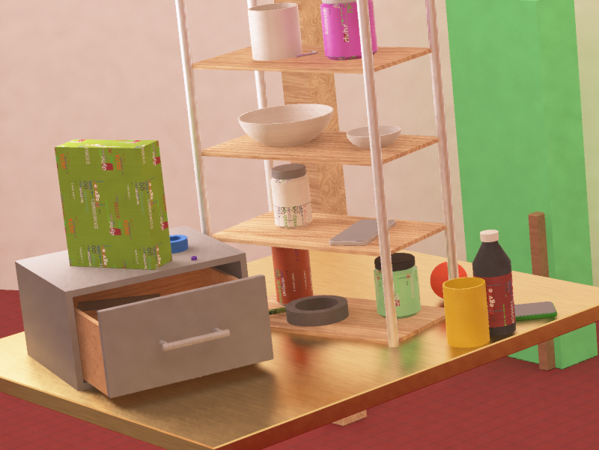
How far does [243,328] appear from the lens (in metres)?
3.30

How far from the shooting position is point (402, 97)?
19.380 feet

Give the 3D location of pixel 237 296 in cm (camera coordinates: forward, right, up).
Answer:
(328.8, -9.9, -11.5)

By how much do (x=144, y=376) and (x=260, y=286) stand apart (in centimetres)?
23.8

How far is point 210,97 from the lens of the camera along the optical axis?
6187mm

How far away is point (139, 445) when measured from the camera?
511.9cm

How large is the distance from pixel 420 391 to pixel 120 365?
2.18 meters

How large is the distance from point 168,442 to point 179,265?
389 millimetres

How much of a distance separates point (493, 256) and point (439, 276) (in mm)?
239

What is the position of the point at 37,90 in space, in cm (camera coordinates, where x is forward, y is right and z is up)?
(645.7, -82.3, 42.3)

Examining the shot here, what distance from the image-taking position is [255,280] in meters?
3.30

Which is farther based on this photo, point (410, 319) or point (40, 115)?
point (40, 115)

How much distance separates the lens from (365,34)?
325.1 centimetres

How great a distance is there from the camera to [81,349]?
3318 millimetres

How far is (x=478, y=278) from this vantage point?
3.36 meters

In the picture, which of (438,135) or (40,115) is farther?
(40,115)

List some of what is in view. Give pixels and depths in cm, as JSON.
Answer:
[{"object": "box", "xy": [114, 203], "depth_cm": 335.6}]

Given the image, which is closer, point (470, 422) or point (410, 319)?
point (410, 319)
